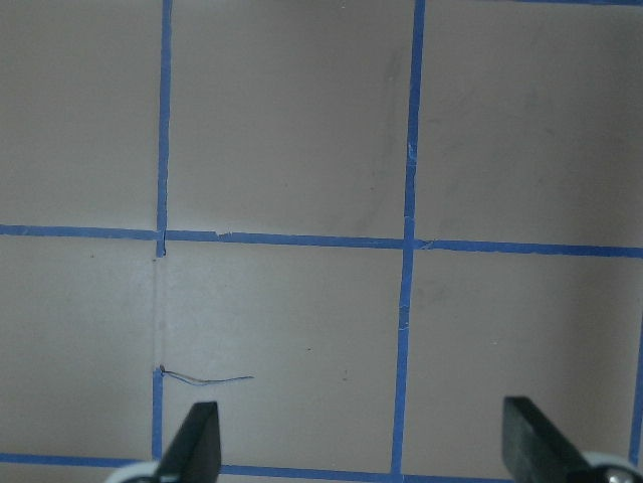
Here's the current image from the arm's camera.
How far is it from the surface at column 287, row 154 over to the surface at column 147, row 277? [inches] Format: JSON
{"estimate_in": 7.4}
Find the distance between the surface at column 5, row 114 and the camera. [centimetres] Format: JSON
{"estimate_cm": 46.6}
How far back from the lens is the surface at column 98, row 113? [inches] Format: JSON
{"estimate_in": 18.2}
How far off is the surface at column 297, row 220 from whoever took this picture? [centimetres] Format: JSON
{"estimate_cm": 46.5}
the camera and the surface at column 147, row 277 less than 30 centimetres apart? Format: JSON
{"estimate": false}
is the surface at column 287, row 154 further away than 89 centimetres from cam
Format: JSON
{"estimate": false}
